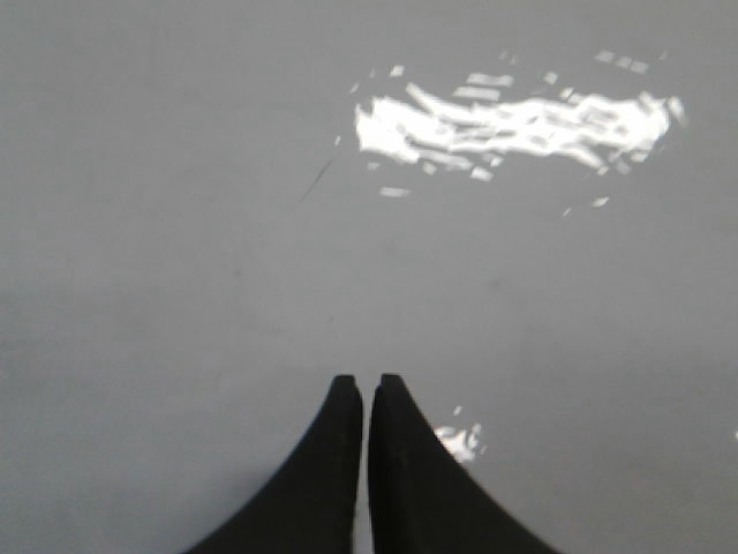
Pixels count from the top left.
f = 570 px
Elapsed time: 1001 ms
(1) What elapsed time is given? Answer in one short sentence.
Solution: The elapsed time is 1001 ms.
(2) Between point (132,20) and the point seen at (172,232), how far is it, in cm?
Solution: 7.7 centimeters.
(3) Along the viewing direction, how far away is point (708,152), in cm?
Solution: 20.1 centimeters.
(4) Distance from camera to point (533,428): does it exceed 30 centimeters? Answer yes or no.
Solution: No.
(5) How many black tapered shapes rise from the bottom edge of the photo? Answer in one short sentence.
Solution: There are two black tapered shapes.
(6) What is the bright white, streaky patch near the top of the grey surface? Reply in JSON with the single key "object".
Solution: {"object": "light reflection"}
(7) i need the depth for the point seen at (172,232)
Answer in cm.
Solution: 18.1 centimeters.
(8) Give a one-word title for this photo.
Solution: Gripper
